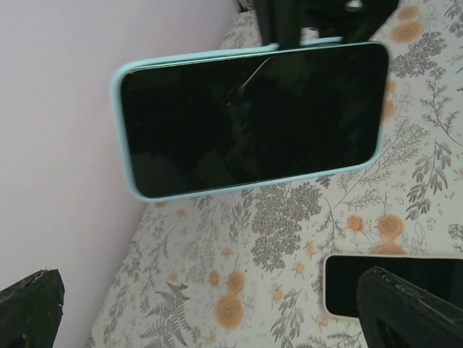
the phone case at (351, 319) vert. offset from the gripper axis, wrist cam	232 mm down
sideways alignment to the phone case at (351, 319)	167 mm to the right
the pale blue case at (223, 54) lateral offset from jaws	7 mm to the right
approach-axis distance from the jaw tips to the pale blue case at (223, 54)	97 mm
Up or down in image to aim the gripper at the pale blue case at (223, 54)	Up
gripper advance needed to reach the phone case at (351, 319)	184 mm
